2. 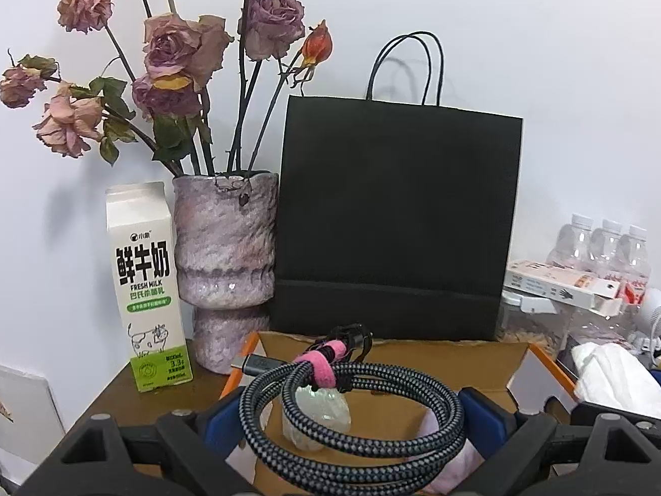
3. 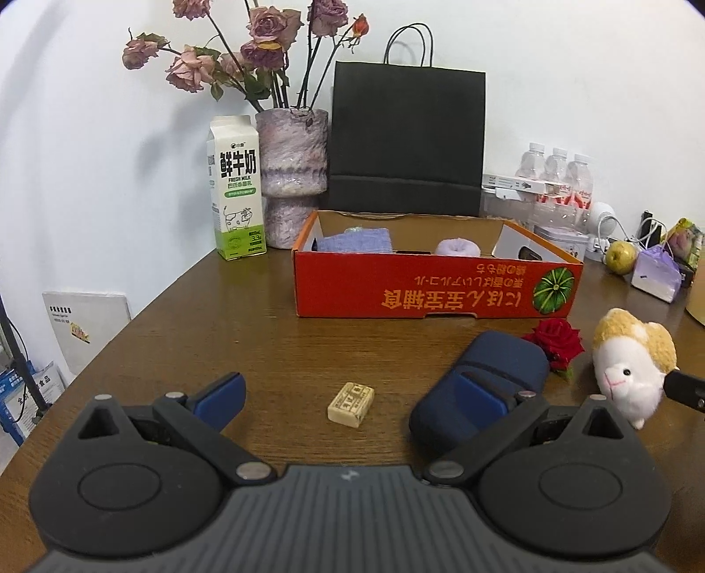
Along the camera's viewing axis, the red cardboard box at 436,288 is thirty-two centimetres out.
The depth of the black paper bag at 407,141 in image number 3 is forty-eight centimetres.
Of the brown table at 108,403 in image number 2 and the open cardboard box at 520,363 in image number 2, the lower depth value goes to the brown table.
